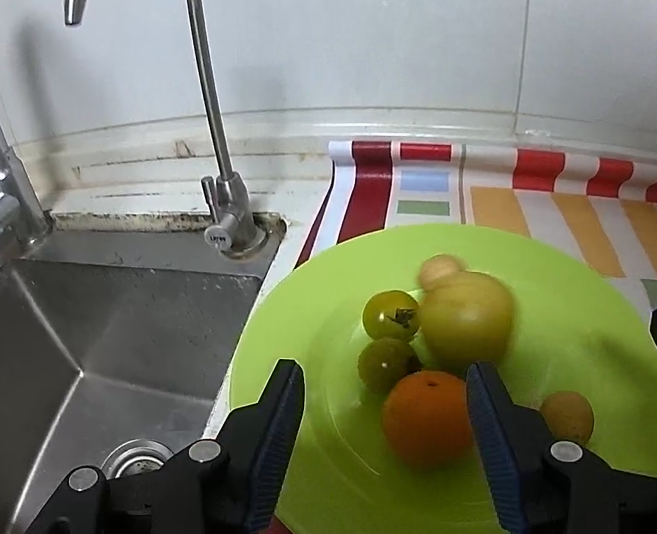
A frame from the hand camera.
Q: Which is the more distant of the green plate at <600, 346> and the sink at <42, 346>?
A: The sink is the more distant one.
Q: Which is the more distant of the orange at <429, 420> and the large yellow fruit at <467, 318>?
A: The large yellow fruit is the more distant one.
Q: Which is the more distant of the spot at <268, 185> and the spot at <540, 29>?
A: The spot at <268, 185> is the more distant one.
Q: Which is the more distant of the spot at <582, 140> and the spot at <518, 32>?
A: The spot at <582, 140> is the more distant one.
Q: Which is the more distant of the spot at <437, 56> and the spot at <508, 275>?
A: The spot at <437, 56> is the more distant one.
